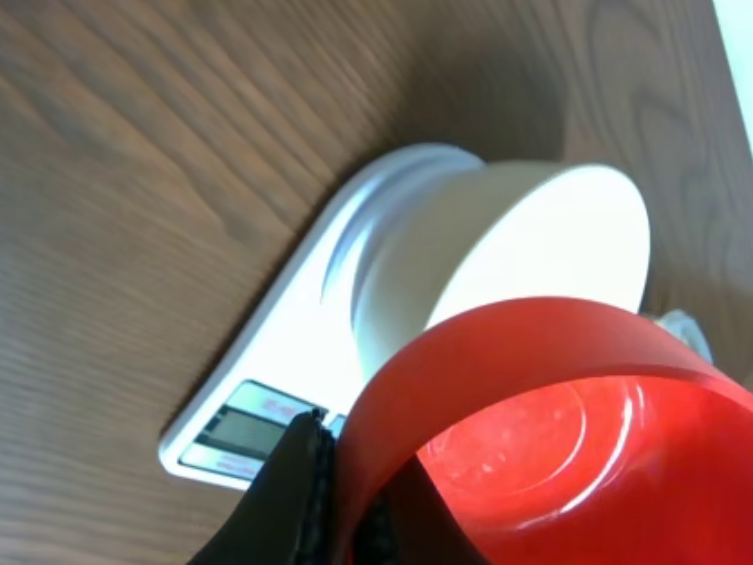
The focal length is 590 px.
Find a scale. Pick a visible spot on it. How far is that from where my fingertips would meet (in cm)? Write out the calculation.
Where the fingertips would meet: at (342, 448), depth ≈ 9.5 cm
Scale: at (297, 367), depth ≈ 29.5 cm
Forward = object depth − fingertip depth = 29.5 − 9.5 = 20.0 cm
Right of the fingertips ≈ -2.5 cm
Down from the fingertips ≈ 3.0 cm
Straight-line distance = √(forward² + right² + down²) = √(20.0² + (-2.5)² + 3.0²) = 20.4 cm
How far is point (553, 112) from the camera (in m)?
0.383
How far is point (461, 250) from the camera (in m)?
0.219
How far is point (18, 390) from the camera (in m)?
0.239
